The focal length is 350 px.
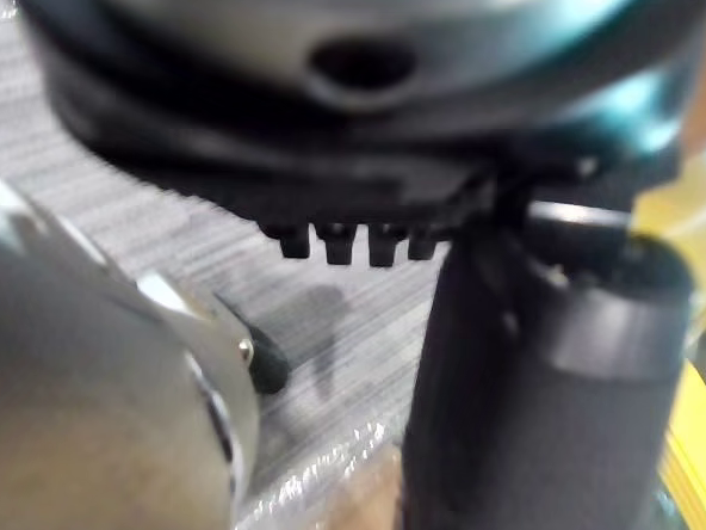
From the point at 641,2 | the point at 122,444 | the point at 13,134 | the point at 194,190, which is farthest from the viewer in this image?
the point at 13,134

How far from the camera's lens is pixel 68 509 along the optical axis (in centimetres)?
7.7

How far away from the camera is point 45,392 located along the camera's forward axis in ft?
0.260

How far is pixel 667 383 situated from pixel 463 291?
0.026 m

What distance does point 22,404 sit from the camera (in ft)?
0.244

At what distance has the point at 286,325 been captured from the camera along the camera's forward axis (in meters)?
0.573

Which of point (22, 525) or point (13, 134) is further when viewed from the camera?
point (13, 134)

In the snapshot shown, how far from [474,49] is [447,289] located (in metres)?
0.033

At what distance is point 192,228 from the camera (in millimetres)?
573

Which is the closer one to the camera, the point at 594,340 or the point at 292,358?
the point at 594,340

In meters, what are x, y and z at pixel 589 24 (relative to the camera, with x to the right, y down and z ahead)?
(0.027, -0.027, 0.040)

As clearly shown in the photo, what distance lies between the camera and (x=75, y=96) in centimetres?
5.6

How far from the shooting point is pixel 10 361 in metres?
0.076

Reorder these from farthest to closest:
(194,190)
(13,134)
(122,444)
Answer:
(13,134), (122,444), (194,190)

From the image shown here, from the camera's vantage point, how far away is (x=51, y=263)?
9.9 centimetres

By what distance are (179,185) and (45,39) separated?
1.01 inches

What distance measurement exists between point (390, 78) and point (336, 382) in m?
0.568

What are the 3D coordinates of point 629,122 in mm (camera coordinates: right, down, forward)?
(36, -18, 46)

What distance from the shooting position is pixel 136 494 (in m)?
0.093

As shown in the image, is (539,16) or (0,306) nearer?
(539,16)

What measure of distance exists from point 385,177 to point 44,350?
8.9cm

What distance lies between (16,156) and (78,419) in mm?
673

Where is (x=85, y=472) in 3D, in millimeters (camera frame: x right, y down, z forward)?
(-62, 48, 81)
